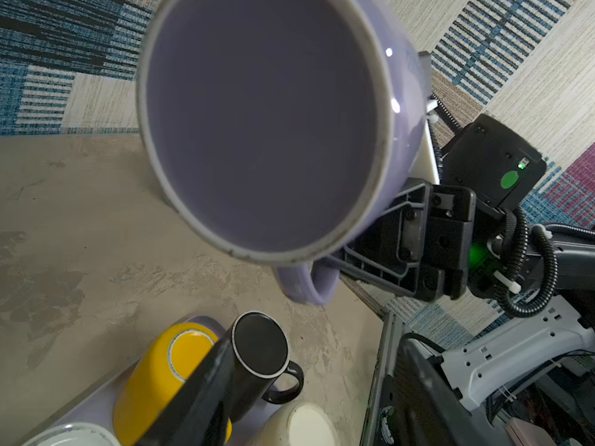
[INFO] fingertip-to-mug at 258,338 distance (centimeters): 30
